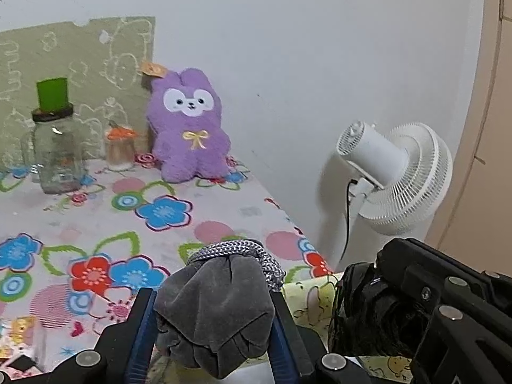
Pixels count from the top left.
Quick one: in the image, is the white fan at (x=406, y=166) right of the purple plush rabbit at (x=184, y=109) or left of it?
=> Right
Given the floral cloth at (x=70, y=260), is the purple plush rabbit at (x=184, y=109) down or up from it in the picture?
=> Up
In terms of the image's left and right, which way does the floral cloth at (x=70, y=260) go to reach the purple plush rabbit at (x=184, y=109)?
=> Right
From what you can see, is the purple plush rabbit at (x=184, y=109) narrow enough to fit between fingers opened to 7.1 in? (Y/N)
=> Y
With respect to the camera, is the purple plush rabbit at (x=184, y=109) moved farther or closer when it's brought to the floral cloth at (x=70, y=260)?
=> Closer
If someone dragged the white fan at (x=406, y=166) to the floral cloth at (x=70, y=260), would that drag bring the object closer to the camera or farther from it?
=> Closer
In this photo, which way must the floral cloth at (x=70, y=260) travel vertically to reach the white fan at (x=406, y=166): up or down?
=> Up
